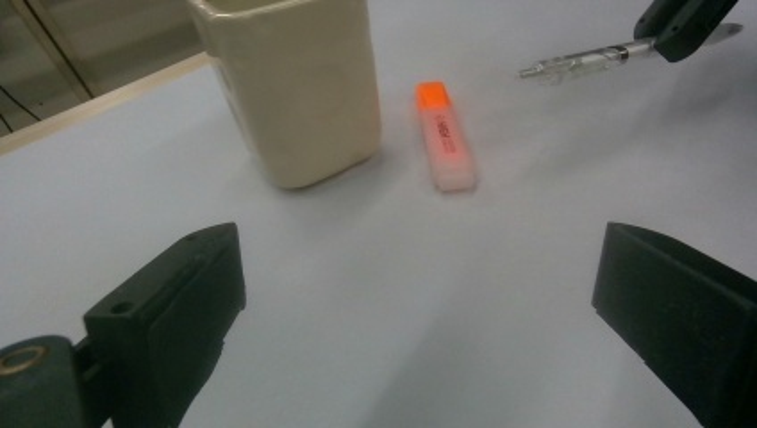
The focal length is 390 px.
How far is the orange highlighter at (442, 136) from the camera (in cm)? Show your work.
Actual size: about 2.3 cm
Edge pixels: (426, 140), (461, 133)
Apparent size = sqrt((461 - 426)^2 + (140 - 133)^2) = 36 px
Distance from the camera = focal length * actual size / apparent size = 390 * 2.3 / 36 = 24.9 cm
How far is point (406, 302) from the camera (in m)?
0.183
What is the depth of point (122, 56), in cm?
130.0
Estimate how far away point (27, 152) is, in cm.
31.8
